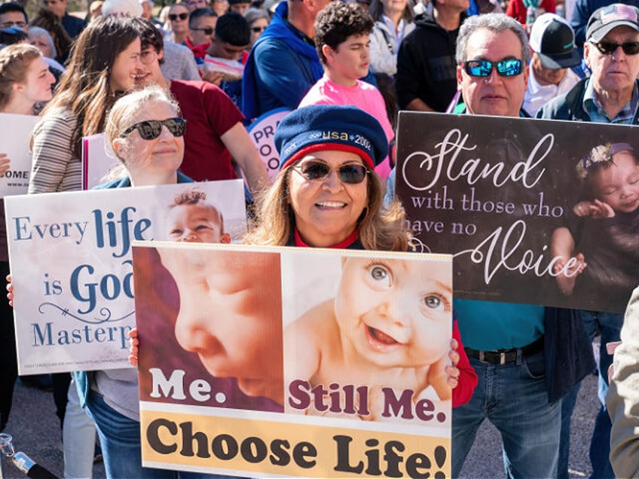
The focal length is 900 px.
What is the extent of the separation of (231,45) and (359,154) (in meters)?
4.79

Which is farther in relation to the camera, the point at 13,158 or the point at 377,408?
the point at 13,158

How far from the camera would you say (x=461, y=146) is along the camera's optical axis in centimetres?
271

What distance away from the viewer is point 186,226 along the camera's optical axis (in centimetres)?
285

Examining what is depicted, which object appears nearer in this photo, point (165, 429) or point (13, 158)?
point (165, 429)

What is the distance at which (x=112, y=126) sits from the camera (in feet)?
10.2

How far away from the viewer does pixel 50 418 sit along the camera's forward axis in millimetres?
5125

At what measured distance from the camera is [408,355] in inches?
87.0

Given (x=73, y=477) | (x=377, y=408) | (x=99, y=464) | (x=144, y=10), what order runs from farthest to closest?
(x=144, y=10), (x=99, y=464), (x=73, y=477), (x=377, y=408)

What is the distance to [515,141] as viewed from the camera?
2.68 m

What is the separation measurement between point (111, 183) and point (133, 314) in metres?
0.50

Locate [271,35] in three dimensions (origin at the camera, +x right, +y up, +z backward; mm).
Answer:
(-281, 1195, -5258)

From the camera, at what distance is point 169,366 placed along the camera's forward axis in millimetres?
2373

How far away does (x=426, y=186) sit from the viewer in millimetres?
2770

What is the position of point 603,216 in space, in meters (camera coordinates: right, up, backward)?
(0.85, 0.07, -2.67)

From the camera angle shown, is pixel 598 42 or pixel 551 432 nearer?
pixel 551 432

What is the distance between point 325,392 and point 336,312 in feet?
0.69

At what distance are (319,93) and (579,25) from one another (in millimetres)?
2849

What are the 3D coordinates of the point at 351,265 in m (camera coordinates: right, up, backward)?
(0.08, -0.06, -2.20)

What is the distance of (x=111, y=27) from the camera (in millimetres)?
3961

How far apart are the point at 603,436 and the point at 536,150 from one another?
1.63 meters

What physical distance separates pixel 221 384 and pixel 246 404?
0.08 meters

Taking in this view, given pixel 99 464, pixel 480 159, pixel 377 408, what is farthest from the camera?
pixel 99 464
